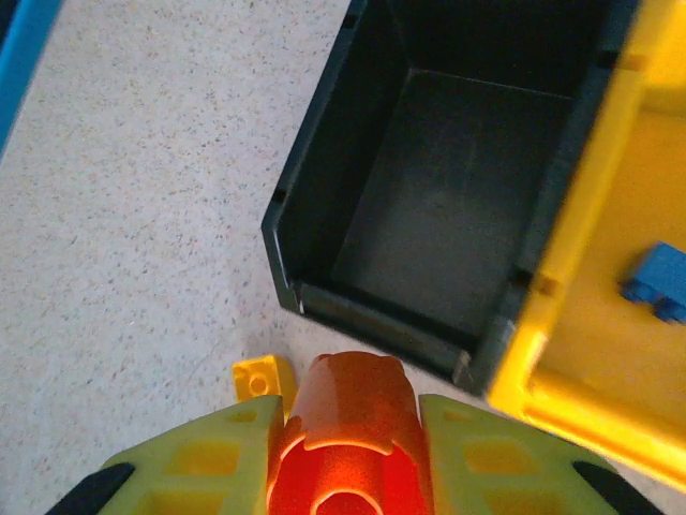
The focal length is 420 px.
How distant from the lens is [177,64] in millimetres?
340

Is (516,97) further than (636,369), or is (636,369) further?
(516,97)

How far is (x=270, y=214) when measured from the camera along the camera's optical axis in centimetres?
19.8

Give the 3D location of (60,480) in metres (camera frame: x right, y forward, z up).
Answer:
(-0.220, 0.322, -0.169)

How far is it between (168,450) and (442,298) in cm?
19.1

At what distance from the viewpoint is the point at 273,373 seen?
0.825 ft

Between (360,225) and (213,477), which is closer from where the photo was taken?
(213,477)

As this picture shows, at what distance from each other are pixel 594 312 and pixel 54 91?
47.6cm

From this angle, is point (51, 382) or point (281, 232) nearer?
point (281, 232)

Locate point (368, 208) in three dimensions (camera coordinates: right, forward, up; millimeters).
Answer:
(15, 262, 33)

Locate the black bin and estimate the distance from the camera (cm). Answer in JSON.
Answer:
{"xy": [428, 182], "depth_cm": 25.1}

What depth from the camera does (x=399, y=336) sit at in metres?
0.210

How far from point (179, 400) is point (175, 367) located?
0.023m

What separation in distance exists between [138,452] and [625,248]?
0.229 meters

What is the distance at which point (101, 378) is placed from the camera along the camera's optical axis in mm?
322

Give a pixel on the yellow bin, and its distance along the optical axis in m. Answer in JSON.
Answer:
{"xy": [601, 322], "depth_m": 0.209}

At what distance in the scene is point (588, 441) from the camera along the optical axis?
17.7 cm

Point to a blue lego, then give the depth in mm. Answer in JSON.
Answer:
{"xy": [659, 282], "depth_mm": 178}

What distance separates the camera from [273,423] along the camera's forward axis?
7.9 cm

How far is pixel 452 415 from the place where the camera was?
0.079 meters

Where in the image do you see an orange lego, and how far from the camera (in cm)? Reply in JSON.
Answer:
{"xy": [348, 417], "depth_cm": 8.0}
